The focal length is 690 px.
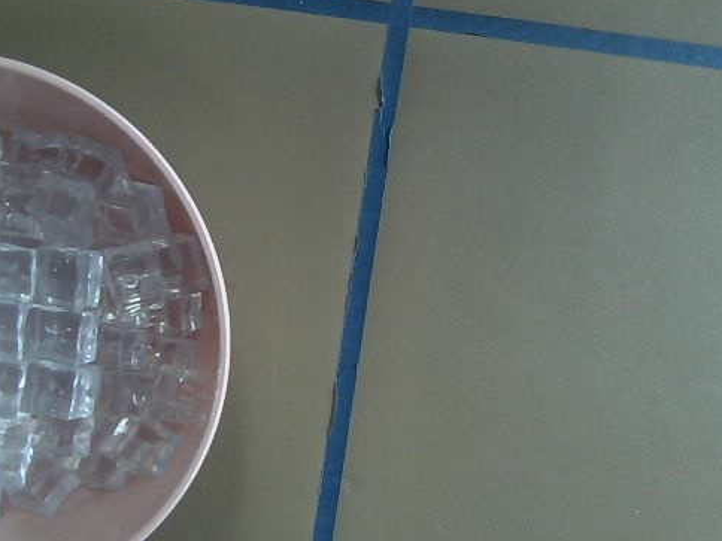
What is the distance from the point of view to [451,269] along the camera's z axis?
1.108 ft

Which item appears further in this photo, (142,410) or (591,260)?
(591,260)

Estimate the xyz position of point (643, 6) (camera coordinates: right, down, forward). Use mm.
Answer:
(133, -124, 336)

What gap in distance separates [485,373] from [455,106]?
130 mm

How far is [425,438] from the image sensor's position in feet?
1.115

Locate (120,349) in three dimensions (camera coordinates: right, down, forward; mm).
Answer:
(-102, 33, 287)

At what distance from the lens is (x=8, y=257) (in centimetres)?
27.8

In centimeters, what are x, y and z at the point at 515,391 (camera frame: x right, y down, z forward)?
(7.6, 6.0, 34.0)

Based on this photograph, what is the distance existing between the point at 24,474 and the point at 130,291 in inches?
3.68

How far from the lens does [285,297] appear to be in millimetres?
337

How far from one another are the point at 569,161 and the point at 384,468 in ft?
0.572

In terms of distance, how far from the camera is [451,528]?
0.341 metres

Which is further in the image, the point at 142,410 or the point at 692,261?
the point at 692,261

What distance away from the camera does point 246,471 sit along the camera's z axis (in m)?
0.339

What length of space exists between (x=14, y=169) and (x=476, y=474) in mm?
255

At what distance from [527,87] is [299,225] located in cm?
12.7

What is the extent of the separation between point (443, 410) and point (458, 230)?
8.9cm

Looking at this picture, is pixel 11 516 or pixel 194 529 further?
pixel 194 529

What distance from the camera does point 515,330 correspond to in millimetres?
339

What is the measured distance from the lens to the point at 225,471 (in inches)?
13.32

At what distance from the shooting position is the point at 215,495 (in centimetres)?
33.9
